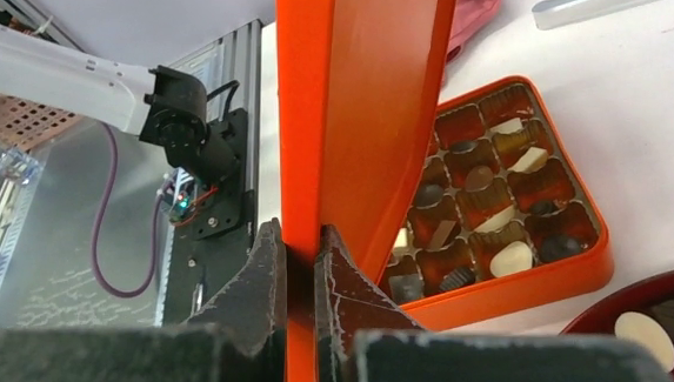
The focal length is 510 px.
what depth is the point at (122, 84) at
[cm] Answer: 51
what depth is the point at (158, 7) at
[cm] Answer: 80
what depth is the point at (194, 239) at
[cm] Answer: 60
what depth is the point at (66, 89) at
[cm] Answer: 49
what depth is the point at (204, 145) at
[cm] Answer: 58
what depth is the point at (297, 146) at
[cm] Answer: 11
